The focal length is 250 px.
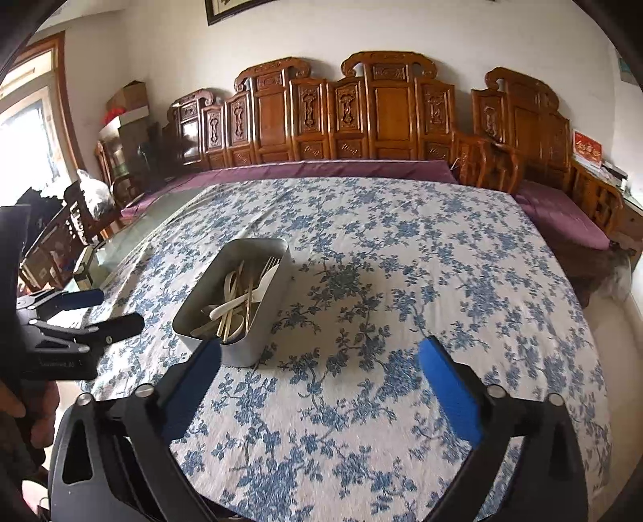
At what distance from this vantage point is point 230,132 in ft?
4.553

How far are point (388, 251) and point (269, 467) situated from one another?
379 millimetres

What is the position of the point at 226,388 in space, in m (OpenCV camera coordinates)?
(-0.116, 0.145, 0.266)

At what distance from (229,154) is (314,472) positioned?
1725mm

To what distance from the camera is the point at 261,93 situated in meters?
1.205

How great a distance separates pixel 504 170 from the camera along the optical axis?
696 mm

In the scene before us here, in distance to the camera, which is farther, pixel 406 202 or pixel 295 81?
pixel 295 81

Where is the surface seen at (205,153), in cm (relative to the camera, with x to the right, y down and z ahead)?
(-83.0, -85.3, 150.4)

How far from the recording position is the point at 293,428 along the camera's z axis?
0.737ft

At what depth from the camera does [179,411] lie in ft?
0.228

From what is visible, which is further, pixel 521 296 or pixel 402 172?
pixel 402 172

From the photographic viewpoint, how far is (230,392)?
26.1 centimetres

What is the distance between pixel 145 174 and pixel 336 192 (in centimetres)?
168.3

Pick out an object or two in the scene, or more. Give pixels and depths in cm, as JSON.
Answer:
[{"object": "purple-cushioned bench", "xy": [321, 166], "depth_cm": 118.6}, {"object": "tray", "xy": [277, 297], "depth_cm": 35.2}, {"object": "large table", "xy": [402, 249], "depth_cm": 43.2}]

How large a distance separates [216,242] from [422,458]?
54.7 cm

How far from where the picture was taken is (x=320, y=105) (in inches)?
45.96

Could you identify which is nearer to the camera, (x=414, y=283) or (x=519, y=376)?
(x=519, y=376)

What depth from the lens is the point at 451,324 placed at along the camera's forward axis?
0.977ft
